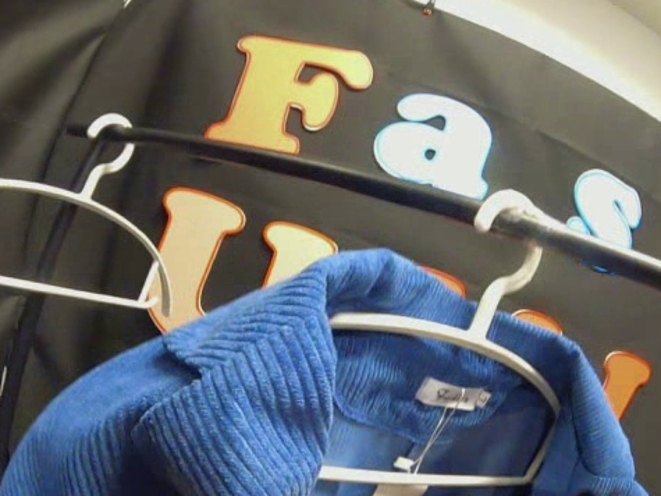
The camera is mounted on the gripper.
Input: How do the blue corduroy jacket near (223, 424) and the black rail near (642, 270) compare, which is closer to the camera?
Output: the blue corduroy jacket
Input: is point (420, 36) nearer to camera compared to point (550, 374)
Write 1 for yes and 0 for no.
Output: 0
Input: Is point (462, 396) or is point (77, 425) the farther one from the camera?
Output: point (462, 396)
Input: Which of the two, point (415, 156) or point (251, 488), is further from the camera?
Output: point (415, 156)
